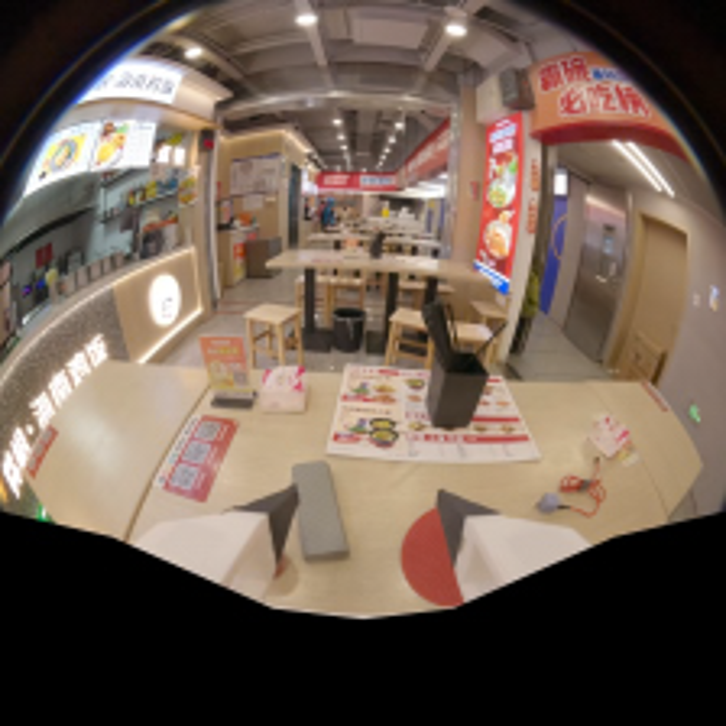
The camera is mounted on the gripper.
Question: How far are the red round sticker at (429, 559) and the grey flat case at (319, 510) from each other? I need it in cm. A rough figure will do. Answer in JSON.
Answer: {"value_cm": 17}

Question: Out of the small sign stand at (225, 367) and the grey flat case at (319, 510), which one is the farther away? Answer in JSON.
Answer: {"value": "small sign stand"}

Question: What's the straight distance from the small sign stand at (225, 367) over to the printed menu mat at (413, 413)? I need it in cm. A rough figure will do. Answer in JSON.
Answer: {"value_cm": 40}

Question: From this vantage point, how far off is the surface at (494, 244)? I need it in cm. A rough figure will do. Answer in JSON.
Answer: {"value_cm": 218}

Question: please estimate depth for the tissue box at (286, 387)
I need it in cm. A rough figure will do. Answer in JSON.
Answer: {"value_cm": 54}

